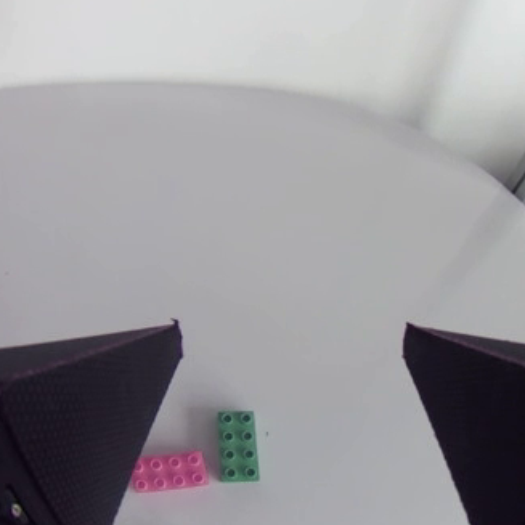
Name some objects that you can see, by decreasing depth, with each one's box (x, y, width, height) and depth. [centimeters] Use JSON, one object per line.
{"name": "green toy brick", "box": [218, 411, 42, 71], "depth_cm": 27.3}
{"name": "pink toy brick", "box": [130, 451, 79, 42], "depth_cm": 24.2}

